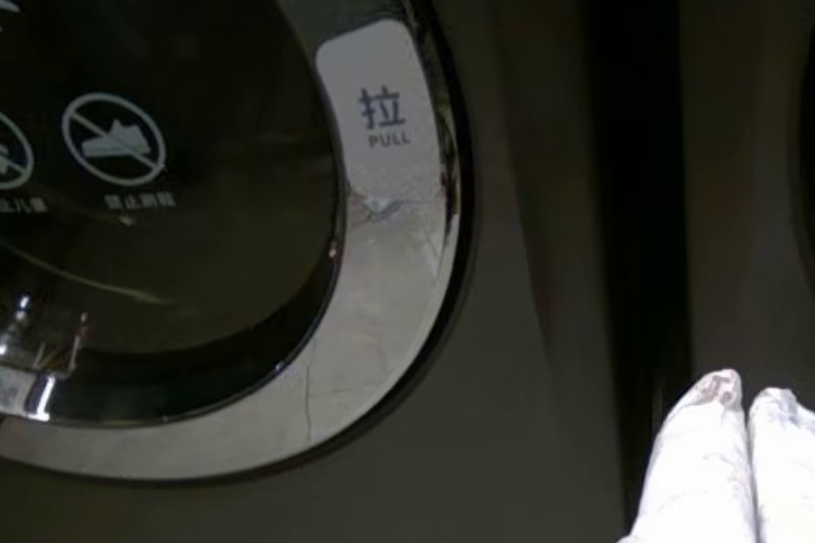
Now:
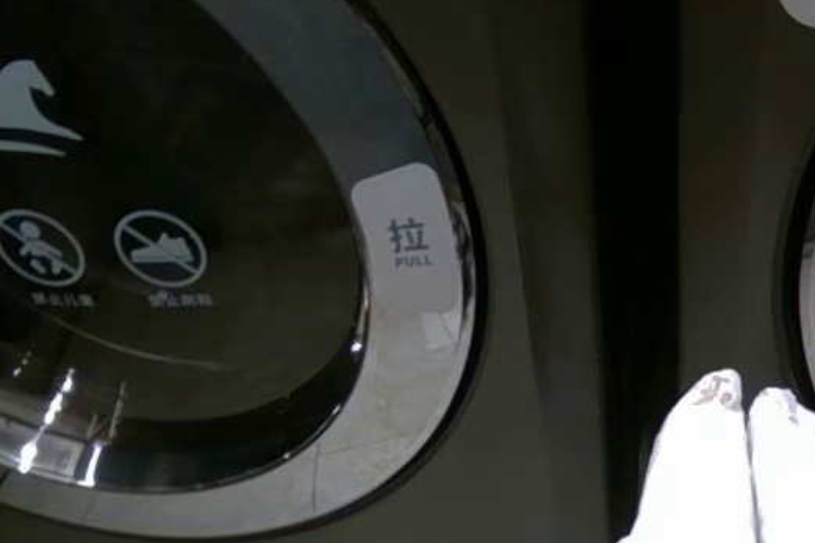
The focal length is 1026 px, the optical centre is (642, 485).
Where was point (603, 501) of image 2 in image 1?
[613, 429]
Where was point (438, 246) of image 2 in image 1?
[416, 120]
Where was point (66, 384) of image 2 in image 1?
[20, 311]
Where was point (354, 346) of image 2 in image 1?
[332, 248]
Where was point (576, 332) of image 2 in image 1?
[573, 225]
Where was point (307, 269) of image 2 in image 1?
[274, 157]
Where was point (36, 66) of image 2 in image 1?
out of view
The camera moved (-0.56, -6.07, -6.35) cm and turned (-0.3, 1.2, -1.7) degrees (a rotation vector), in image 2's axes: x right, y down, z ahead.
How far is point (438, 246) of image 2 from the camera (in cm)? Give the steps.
Same point in image 1: (416, 120)
Lens distortion: small
Without the rotation = (416, 120) rotated by (0.3, -1.2, 1.7) degrees = (404, 105)
Shift in y = 105 - 246 = -141 px
Pixels from centre = 105 - 485 = -380 px
Depth = (focal length * move down - pixels from centre * move ahead) / shift = (1026 * (-6.07) - (-380) * (-6.35)) / (-141) = (-6227.82 - 2413) / (-141) = -8640.82 / (-141) = 61.3 cm
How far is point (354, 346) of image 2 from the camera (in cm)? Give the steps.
Same point in image 1: (332, 248)
Lens distortion: small
Without the rotation = (332, 248) rotated by (0.3, -1.2, 1.7) degrees = (315, 231)
Shift in y = 231 - 346 = -115 px
Pixels from centre = 231 - 485 = -254 px
Depth = (focal length * move down - pixels from centre * move ahead) / shift = (1026 * (-6.07) - (-254) * (-6.35)) / (-115) = (-6227.82 - 1612.9) / (-115) = -7840.72 / (-115) = 68.2 cm
